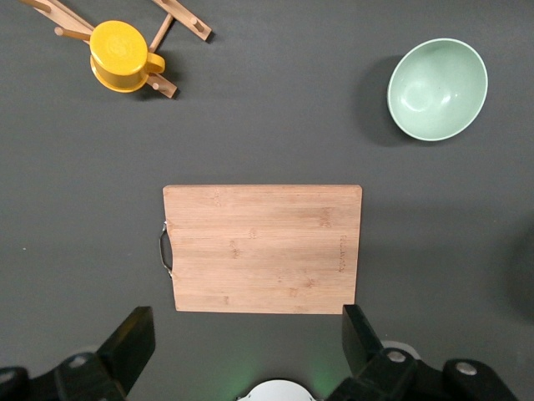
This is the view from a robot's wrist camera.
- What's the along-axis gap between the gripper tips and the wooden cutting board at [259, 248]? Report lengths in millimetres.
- 396 millimetres in the pointing direction.
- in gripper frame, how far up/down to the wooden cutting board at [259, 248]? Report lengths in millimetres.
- You'd move 50 millimetres down.
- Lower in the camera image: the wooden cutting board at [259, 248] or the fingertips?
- In the camera image, the fingertips appear lower than the wooden cutting board at [259, 248].
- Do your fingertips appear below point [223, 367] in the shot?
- No.
